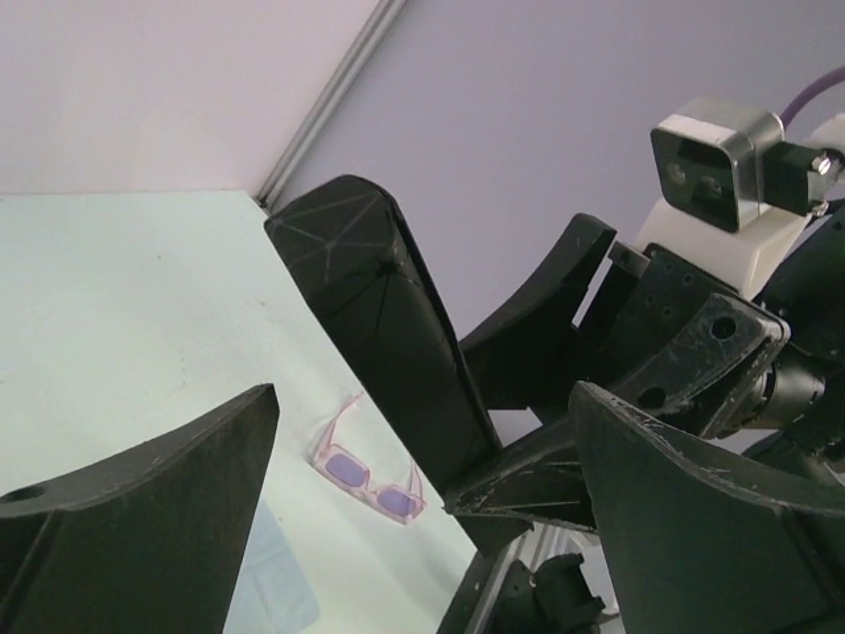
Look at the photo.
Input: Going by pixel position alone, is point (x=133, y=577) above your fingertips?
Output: No.
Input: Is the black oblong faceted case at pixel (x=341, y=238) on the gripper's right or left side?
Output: From the hand's current position, the black oblong faceted case is to the left.
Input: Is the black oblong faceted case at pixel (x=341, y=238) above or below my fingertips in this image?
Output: The black oblong faceted case at pixel (x=341, y=238) appears above the fingertips in the image.
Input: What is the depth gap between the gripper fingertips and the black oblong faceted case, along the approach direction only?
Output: Along where the gripper points, the separation between its tips and the black oblong faceted case is 0.8 in.
